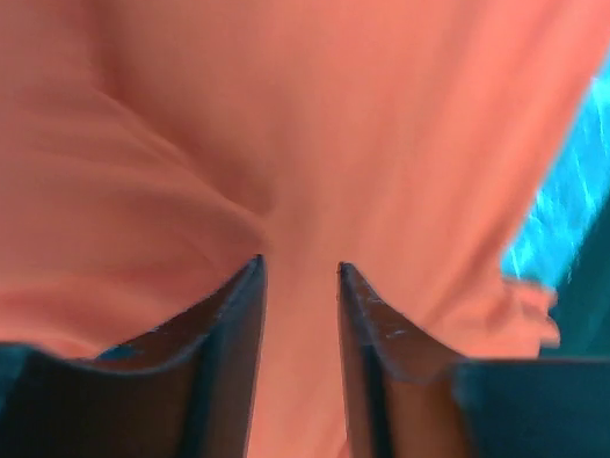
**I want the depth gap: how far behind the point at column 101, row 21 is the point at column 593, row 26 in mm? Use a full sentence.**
From the camera, the point at column 593, row 26 is more distant than the point at column 101, row 21 by 94mm.

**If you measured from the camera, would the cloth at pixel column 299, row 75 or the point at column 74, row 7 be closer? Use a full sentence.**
Measured from the camera, the closer of the cloth at pixel column 299, row 75 and the point at column 74, row 7 is the point at column 74, row 7.

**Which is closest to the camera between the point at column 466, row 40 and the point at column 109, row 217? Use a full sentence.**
Out of the point at column 466, row 40 and the point at column 109, row 217, closest to the camera is the point at column 109, row 217.

